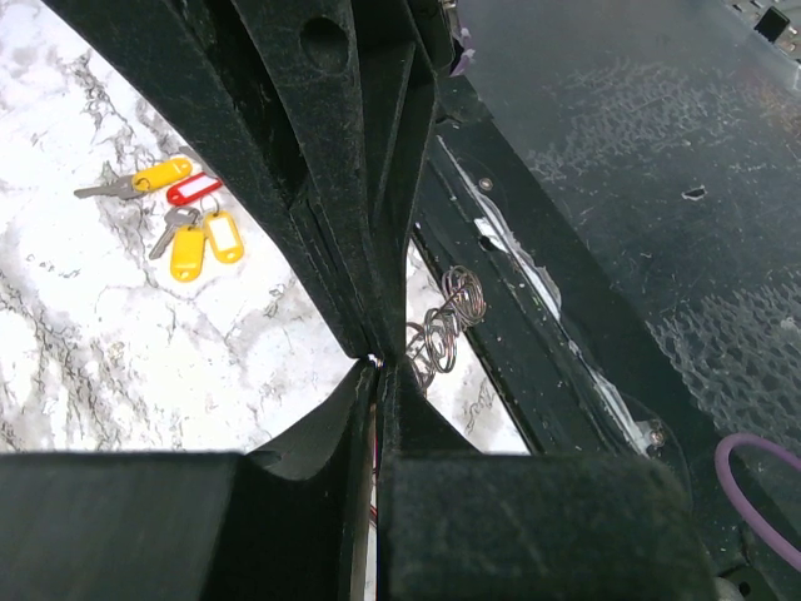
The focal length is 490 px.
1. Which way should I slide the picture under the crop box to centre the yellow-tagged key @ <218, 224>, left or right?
Right.
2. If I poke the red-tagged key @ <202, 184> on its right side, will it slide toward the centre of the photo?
No.
